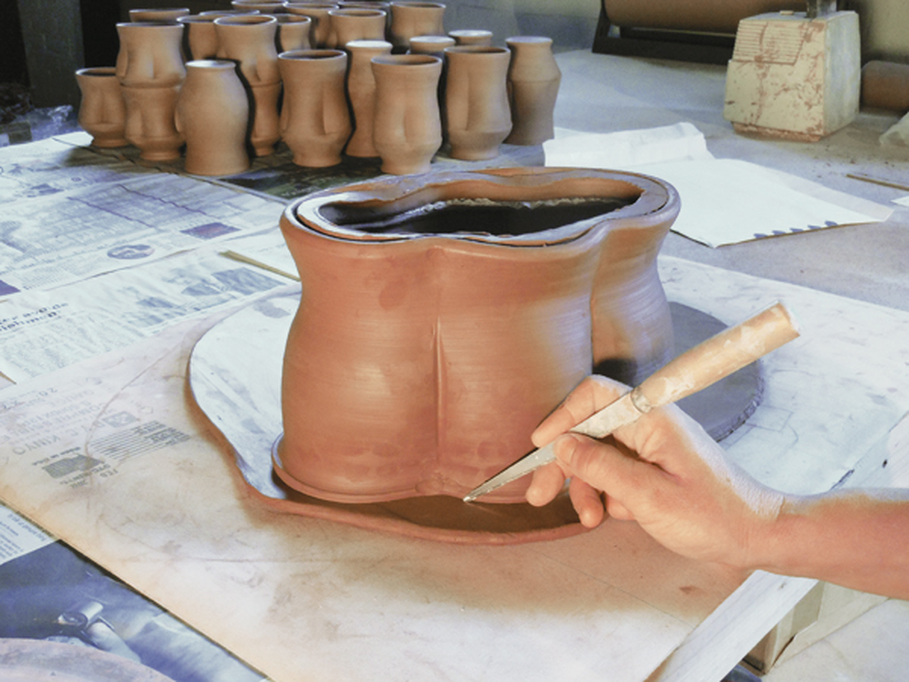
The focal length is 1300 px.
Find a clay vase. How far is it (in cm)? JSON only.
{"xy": [461, 322], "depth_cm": 73.9}
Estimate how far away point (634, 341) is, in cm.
79.6
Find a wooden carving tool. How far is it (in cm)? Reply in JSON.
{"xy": [670, 382], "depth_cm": 64.6}
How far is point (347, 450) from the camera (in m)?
0.750
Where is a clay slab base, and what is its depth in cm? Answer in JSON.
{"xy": [258, 426], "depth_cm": 83.4}
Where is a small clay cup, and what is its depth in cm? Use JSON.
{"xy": [406, 112], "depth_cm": 143.5}
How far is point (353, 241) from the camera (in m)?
0.721
